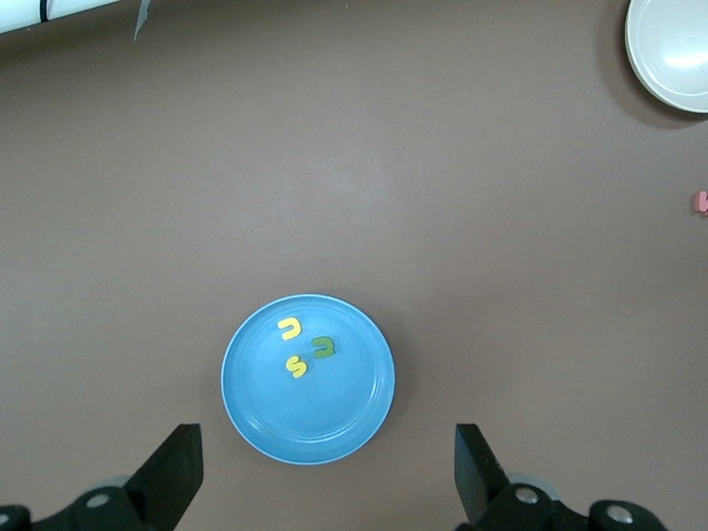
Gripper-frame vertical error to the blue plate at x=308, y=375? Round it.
The up/down offset of the blue plate at x=308, y=375 from the tool axis, in the end effector's frame, is 9 cm down.
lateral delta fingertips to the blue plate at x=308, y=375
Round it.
Roughly 5 cm left for the blue plate at x=308, y=375.
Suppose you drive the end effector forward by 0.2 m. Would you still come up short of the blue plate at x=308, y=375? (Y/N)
Y
